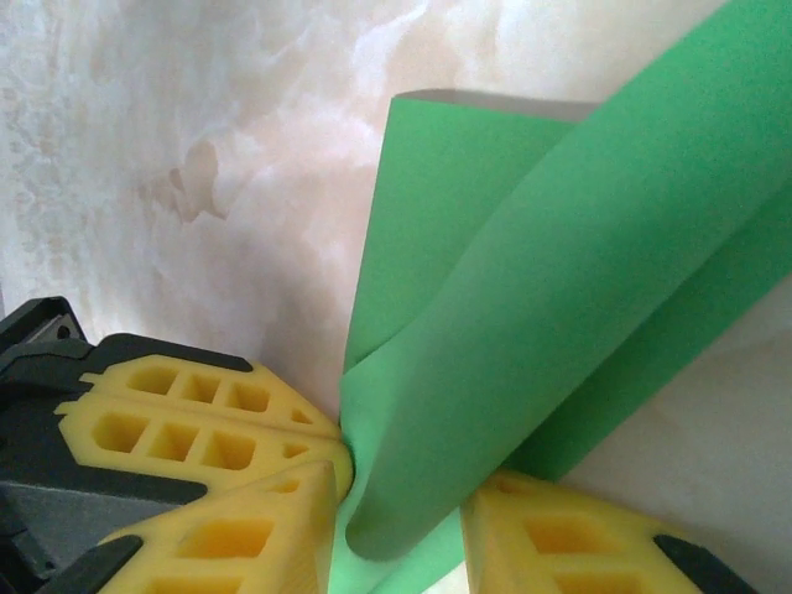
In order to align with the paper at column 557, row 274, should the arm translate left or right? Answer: right
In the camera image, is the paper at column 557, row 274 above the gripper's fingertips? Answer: yes
